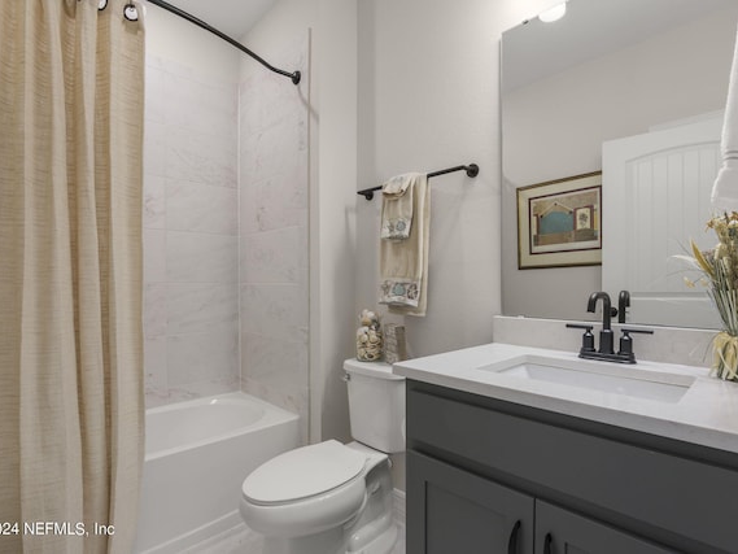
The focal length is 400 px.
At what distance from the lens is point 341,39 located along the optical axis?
1997 millimetres

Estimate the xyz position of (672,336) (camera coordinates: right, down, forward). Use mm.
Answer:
(850, 167, 1071)

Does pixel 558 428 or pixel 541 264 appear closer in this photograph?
pixel 558 428

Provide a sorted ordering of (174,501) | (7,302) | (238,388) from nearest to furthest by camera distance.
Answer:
(7,302) < (174,501) < (238,388)

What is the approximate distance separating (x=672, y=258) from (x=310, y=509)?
1.32 meters

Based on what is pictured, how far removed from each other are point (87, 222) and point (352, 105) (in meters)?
1.30

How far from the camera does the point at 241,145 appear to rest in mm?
2579

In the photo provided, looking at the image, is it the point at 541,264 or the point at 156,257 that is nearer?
the point at 541,264

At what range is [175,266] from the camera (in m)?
2.33

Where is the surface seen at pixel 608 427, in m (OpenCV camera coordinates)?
(0.44, 0.27, 0.70)

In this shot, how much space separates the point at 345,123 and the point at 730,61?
1492mm

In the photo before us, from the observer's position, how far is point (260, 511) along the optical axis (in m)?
1.25

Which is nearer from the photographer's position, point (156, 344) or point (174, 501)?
point (174, 501)

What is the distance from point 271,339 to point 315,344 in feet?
1.44

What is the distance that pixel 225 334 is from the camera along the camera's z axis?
2.52 metres

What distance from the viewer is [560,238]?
1.32 meters

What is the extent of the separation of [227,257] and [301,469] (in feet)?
5.00

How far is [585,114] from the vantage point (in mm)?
1268

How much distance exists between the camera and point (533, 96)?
1.38 metres

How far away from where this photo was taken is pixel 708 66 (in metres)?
1.03

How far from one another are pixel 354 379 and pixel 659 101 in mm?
1430

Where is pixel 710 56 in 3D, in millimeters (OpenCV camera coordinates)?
(925, -598, 1032)

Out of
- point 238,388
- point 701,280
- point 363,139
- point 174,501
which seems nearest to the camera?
point 701,280
